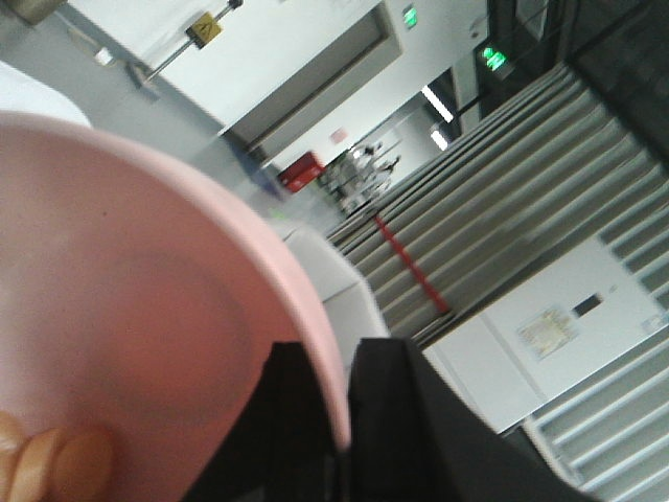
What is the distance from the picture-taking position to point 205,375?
151mm

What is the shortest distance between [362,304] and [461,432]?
92.5cm

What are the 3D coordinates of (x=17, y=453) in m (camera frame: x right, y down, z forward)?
(-0.086, 0.058, 0.141)

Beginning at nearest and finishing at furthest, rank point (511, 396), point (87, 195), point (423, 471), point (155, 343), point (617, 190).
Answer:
point (423, 471), point (87, 195), point (155, 343), point (511, 396), point (617, 190)

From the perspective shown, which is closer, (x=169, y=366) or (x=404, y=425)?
(x=404, y=425)

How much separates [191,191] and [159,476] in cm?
9.8

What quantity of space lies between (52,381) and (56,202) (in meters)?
0.058

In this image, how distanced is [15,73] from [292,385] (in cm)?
79.7

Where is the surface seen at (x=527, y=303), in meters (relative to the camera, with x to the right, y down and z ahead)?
(1.068, 0.353, 2.822)

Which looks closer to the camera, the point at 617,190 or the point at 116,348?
the point at 116,348

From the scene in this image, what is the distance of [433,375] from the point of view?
0.301 ft

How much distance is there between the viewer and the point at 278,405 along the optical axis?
0.285 feet

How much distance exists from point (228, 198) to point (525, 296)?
295.6 centimetres

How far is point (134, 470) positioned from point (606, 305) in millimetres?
2949

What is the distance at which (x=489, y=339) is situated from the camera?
284.3cm

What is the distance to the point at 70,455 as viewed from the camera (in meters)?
0.146

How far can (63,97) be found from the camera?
2.618 ft

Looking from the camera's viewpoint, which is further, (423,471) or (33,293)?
(33,293)

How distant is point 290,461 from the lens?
75 millimetres

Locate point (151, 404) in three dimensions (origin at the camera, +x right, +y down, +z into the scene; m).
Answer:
(-0.054, 0.049, 0.155)

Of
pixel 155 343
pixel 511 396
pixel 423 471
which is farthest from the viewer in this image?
pixel 511 396

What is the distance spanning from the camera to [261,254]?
0.092 metres

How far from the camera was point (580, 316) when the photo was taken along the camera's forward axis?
106.77 inches
